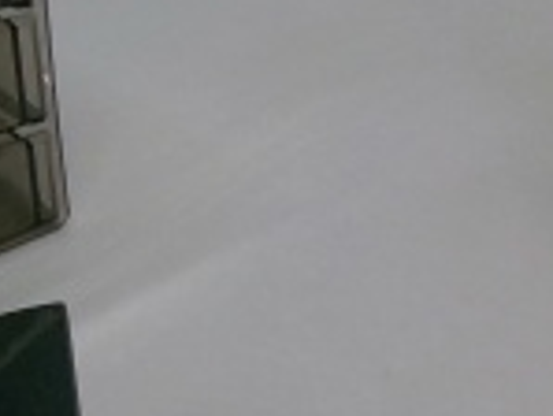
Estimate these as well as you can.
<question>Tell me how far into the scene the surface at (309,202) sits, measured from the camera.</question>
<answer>289 millimeters</answer>
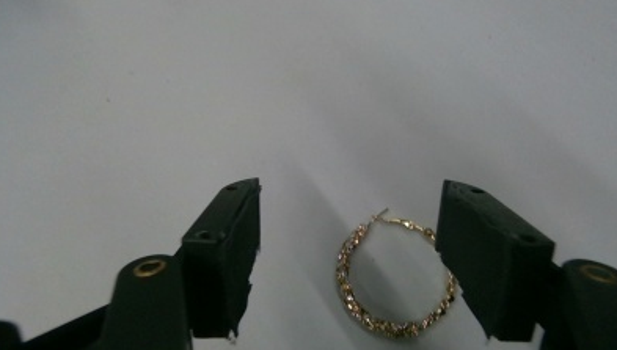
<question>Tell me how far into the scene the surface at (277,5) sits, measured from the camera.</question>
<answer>187 millimeters</answer>
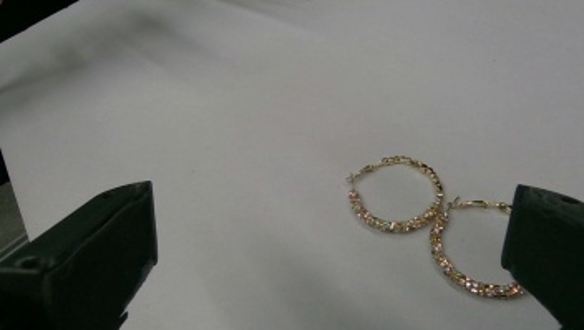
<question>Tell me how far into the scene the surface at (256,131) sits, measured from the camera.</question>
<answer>227 millimeters</answer>
